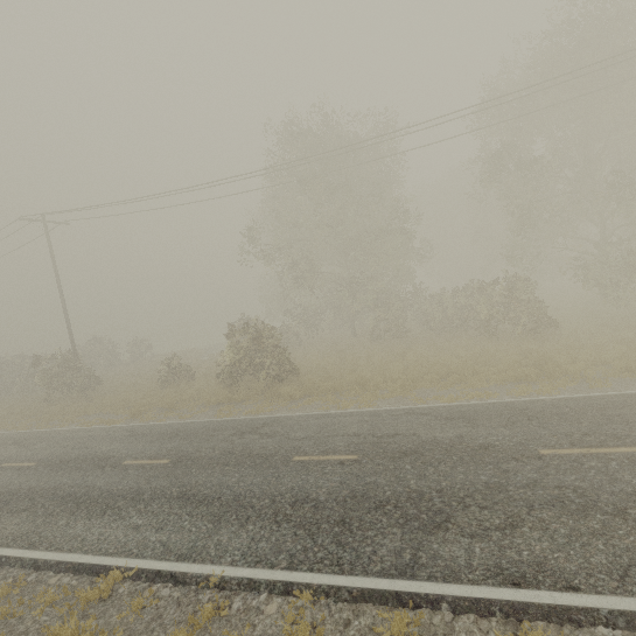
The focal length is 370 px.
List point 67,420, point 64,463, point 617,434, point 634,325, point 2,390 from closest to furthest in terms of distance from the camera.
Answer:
point 617,434, point 64,463, point 634,325, point 67,420, point 2,390

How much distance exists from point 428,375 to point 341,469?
299 inches

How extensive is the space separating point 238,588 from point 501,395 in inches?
385

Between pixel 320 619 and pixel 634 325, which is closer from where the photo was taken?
pixel 320 619

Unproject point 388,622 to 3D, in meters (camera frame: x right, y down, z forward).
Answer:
(0.95, 4.11, 4.85)

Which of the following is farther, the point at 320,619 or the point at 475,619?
the point at 320,619

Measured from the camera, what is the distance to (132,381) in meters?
28.4

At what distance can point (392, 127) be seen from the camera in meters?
24.7

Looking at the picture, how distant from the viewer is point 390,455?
8.86 meters

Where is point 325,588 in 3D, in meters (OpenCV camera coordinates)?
(0.12, 4.11, 5.51)

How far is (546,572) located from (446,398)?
24.8 feet

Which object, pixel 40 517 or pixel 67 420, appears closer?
pixel 40 517

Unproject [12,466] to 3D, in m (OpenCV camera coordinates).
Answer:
(-10.77, 5.28, 13.57)

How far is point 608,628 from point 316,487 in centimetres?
529

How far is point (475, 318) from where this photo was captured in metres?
22.6

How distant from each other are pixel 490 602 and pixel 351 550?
221 cm

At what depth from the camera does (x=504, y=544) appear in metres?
5.51

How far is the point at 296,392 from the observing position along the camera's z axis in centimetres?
1591

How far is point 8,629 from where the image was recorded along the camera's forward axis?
6199 millimetres

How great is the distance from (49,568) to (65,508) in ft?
7.74

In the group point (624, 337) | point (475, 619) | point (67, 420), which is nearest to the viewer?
point (475, 619)

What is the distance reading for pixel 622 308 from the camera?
21223 mm

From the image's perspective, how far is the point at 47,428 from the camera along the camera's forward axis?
1912cm
